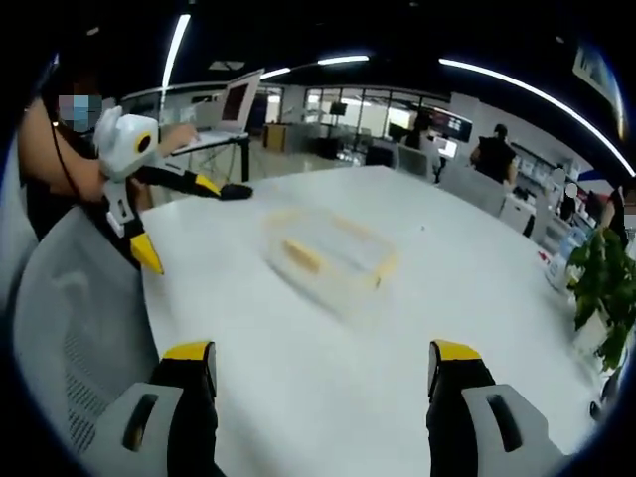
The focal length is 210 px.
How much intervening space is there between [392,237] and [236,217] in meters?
0.350

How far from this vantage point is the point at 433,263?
1.246 feet

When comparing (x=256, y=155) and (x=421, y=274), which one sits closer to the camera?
(x=421, y=274)

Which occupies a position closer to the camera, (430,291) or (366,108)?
(430,291)

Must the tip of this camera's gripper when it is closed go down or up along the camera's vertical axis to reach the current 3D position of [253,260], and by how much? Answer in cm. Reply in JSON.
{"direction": "up", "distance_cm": 2.9}

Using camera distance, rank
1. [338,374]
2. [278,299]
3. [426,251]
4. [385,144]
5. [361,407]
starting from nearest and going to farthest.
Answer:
[361,407]
[338,374]
[278,299]
[426,251]
[385,144]

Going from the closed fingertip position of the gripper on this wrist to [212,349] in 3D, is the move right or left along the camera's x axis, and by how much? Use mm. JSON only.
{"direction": "left", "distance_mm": 71}

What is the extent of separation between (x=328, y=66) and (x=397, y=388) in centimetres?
663.0

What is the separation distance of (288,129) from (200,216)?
187.21 inches

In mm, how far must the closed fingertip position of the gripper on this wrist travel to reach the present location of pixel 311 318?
133

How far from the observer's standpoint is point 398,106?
14.345ft

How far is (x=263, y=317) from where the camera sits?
244 millimetres

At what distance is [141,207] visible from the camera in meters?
1.182

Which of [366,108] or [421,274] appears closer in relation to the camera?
[421,274]

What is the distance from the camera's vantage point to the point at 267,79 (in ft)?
14.576

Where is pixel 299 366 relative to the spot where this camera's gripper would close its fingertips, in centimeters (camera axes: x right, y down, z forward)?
(-3.4, 7.5, 7.0)

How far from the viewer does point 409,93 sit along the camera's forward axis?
13.442 ft

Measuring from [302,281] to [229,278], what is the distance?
0.363ft

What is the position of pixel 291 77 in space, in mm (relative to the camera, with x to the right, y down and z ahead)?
(-838, -4782, 4569)

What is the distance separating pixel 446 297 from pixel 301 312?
241 mm

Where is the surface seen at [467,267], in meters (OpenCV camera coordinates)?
(0.324, 0.052, 0.383)

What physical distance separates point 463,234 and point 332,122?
5.286 metres

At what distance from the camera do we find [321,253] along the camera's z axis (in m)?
0.366

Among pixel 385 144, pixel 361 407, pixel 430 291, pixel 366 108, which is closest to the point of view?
pixel 361 407

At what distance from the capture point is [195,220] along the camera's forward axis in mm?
416

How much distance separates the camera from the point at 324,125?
466.8 cm

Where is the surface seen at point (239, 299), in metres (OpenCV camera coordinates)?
(-0.109, 0.074, 0.261)
